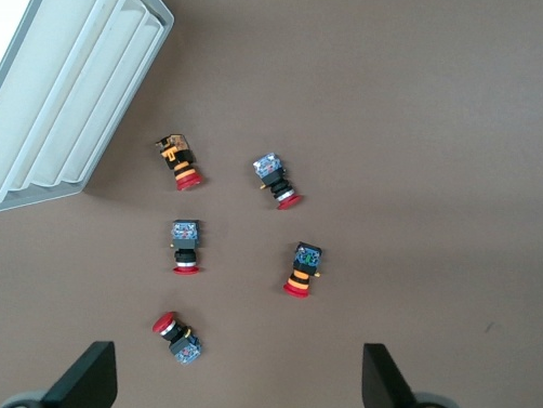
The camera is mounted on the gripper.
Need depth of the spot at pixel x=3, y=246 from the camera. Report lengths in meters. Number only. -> 0.633
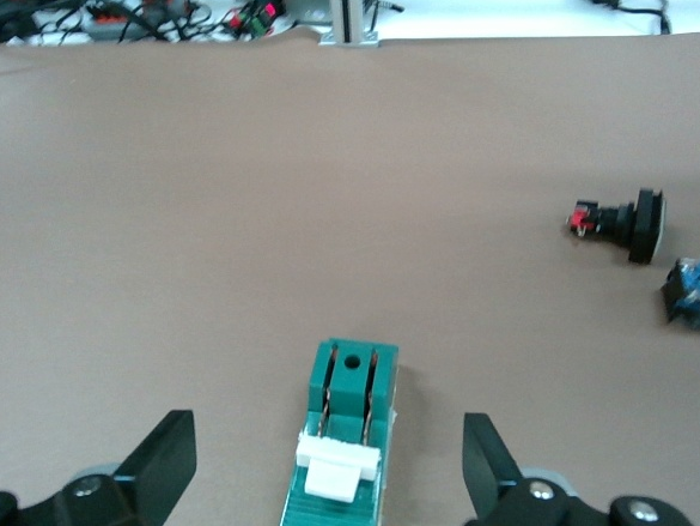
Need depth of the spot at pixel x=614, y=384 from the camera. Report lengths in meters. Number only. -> 0.274
